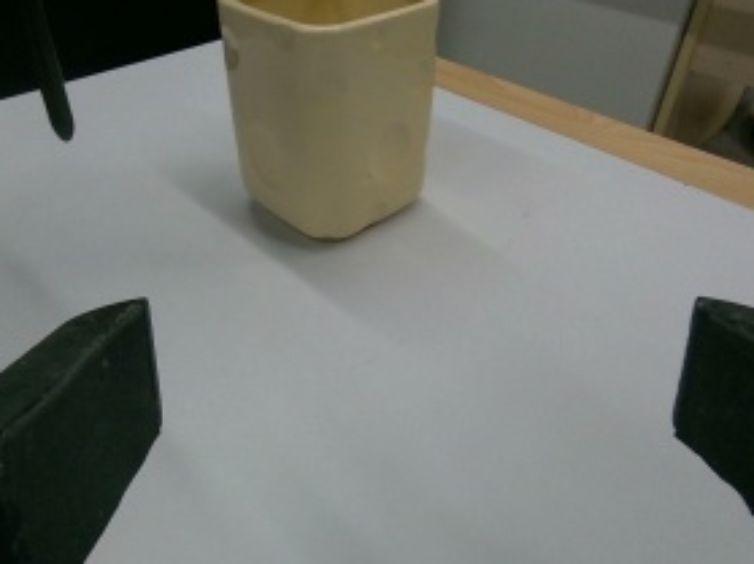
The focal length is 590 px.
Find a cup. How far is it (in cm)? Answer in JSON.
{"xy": [325, 28], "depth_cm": 22.9}
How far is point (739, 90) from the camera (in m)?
1.669
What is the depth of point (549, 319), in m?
0.264
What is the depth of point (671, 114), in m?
1.346
